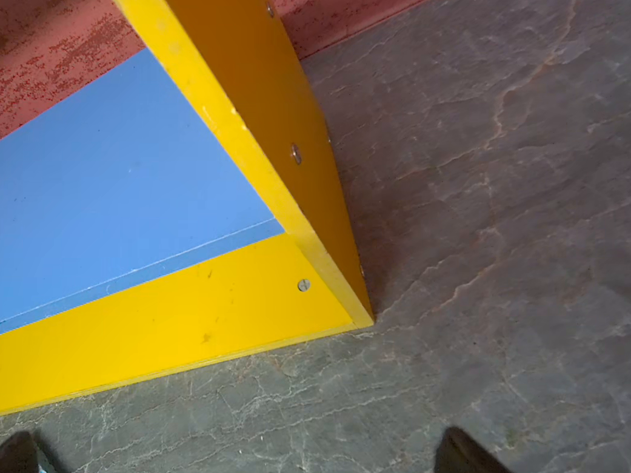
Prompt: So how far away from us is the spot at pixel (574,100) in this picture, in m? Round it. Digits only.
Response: 0.33

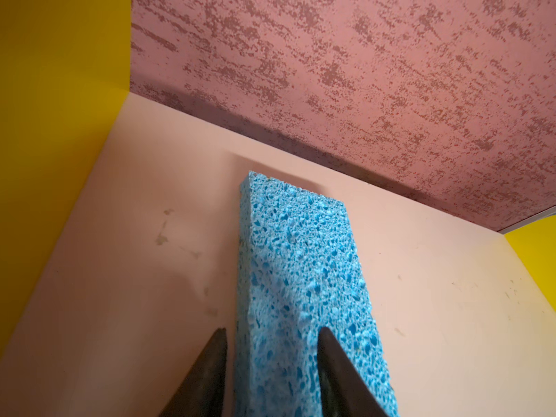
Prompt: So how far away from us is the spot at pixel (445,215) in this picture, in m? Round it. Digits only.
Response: 0.29

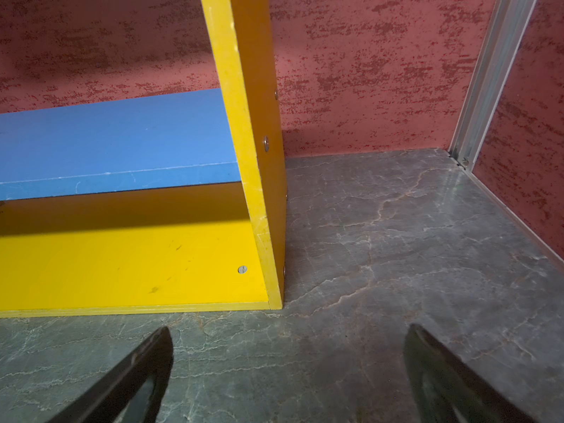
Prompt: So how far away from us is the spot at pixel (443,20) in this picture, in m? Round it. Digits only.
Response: 0.34

